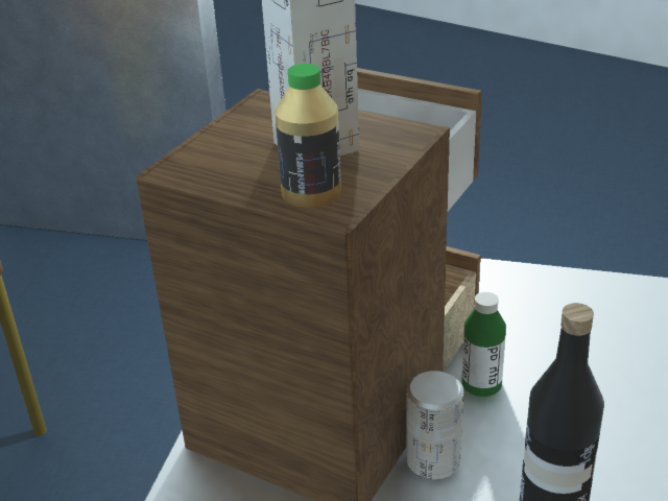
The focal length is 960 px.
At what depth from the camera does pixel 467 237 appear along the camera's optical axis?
2729mm

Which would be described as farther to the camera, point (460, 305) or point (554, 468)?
point (460, 305)

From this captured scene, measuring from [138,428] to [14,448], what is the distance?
0.272 metres

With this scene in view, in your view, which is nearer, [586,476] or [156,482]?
[586,476]

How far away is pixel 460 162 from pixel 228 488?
0.485m

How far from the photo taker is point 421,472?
3.771 feet

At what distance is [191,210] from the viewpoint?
0.976 meters

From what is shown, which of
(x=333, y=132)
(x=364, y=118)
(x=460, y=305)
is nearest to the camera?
(x=333, y=132)

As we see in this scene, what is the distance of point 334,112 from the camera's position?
35.22 inches

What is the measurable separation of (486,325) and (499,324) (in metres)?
0.018

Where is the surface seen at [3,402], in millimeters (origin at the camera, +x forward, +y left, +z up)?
(2238, 773, -355)

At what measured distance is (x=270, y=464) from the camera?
1141mm

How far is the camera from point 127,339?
2411 mm

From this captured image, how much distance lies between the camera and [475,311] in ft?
4.003

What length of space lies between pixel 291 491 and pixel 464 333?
29.9 centimetres

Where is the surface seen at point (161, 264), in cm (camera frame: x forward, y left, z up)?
(104.6, 18.9, -1.5)

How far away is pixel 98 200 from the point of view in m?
2.741
